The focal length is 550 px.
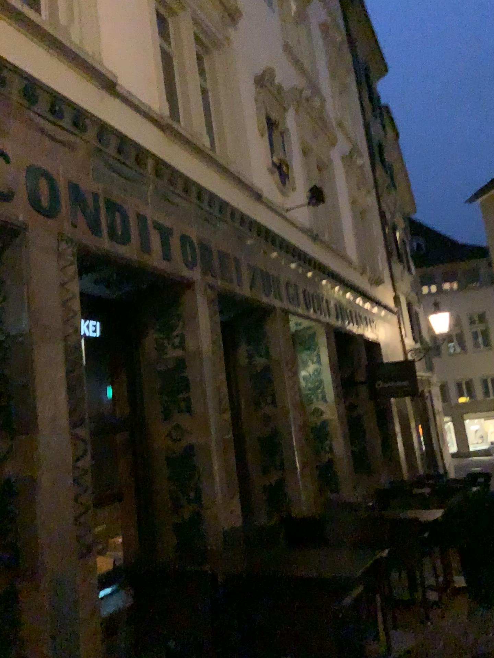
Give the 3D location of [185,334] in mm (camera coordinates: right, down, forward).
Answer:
(-508, 103, 4574)

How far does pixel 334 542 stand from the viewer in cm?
430

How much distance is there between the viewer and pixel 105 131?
3949 millimetres

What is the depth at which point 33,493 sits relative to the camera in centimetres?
287

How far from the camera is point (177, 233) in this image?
14.9 feet

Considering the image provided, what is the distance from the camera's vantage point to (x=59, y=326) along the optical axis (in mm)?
3168

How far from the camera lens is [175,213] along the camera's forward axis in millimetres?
4574

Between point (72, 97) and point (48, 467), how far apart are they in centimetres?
241

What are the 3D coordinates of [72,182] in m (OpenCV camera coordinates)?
(-1.12, -0.90, 3.52)

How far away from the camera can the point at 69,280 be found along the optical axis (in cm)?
335

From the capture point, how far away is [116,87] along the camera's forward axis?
4.09 meters

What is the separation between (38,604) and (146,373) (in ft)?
7.13

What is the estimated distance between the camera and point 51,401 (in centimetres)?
301

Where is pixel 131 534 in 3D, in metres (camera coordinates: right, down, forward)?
(-0.97, 1.80, 4.60)

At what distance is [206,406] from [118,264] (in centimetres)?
141

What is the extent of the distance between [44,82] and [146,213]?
1.16 m
